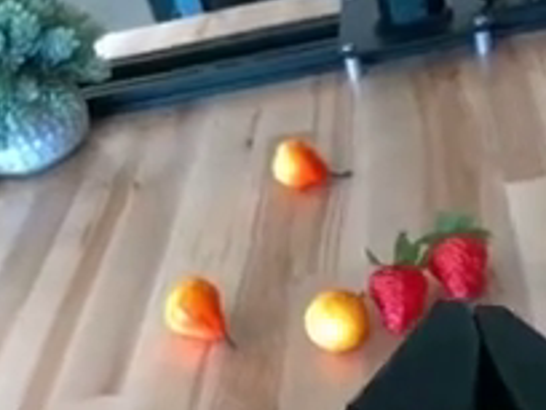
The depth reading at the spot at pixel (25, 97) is 65.7 centimetres.
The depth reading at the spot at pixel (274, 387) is 45.1 centimetres.
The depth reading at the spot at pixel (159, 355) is 49.9 centimetres.
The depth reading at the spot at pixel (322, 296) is 45.6 centimetres.
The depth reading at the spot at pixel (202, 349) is 49.2 centimetres.
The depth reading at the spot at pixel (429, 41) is 69.2 centimetres.
